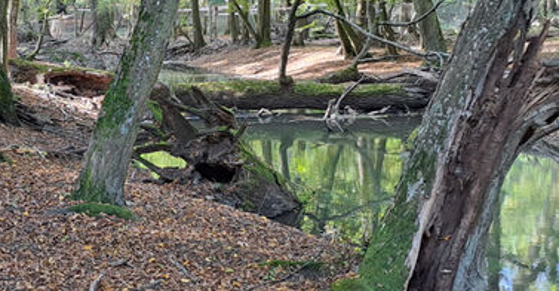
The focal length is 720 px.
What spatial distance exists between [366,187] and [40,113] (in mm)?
5771

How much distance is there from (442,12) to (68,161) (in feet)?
118

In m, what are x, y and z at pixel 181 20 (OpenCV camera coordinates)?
(-4.73, -6.05, 34.36)

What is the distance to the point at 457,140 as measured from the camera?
4.49 metres

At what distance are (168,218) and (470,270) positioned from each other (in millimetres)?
3146

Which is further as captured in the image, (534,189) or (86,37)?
(86,37)

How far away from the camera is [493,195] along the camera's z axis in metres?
4.59

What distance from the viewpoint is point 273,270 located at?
5.59 m

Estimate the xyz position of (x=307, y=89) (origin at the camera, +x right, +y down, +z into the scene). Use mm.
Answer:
(683, -1376, 17769)

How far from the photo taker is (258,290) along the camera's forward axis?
203 inches

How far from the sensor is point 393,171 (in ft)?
41.9

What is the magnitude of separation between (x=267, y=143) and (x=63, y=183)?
8.08 metres

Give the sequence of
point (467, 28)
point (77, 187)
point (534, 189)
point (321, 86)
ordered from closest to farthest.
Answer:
point (467, 28)
point (77, 187)
point (534, 189)
point (321, 86)

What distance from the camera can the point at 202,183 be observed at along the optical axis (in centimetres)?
975

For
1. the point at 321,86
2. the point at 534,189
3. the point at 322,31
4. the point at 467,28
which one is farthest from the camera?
the point at 322,31

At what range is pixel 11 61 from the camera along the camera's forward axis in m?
16.8

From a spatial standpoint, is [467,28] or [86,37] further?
[86,37]

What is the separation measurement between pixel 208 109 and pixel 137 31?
3923 millimetres

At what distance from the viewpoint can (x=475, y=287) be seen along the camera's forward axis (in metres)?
4.76

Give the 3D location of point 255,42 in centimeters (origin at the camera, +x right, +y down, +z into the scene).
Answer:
(-95, -406, 2819)

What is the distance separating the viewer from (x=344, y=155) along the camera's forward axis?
1419 centimetres

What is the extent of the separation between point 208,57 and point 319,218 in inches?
828

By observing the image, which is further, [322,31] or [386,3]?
[322,31]
